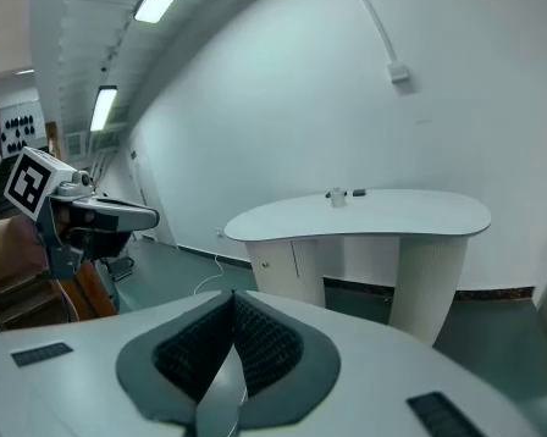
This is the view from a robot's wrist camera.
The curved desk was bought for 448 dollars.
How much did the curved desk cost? 448 dollars
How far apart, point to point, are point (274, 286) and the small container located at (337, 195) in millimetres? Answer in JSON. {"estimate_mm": 546}
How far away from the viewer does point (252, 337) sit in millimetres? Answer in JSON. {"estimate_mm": 90}
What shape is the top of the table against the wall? It is a long, rounded shape with curved ends.
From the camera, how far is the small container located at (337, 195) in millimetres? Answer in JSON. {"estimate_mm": 889}
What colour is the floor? Dark green
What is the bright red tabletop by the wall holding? The tabletop by the wall is white, not red, and it holds a small cup-like object and a dark item.
